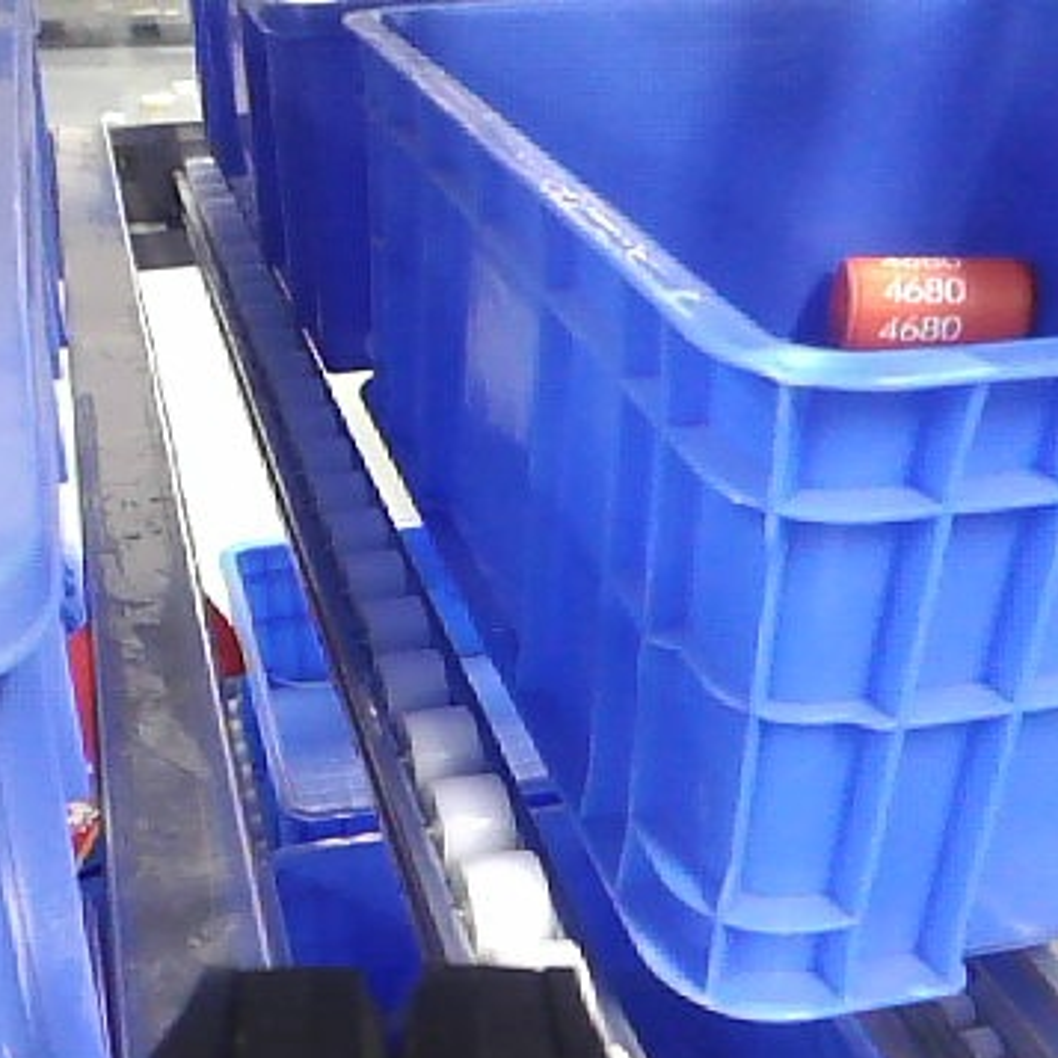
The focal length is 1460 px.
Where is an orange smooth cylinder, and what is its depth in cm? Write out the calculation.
Location: (893, 303)
Endpoints: (831, 302), (1032, 302)
Apparent size = 1032 - 831 = 201 px
True size: about 8.9 cm
Depth = focal length * true size / apparent size = 1460 * 8.9 / 201 = 64.6 cm
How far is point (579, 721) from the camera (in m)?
0.407
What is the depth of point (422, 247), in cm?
50.8
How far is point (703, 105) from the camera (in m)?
0.626
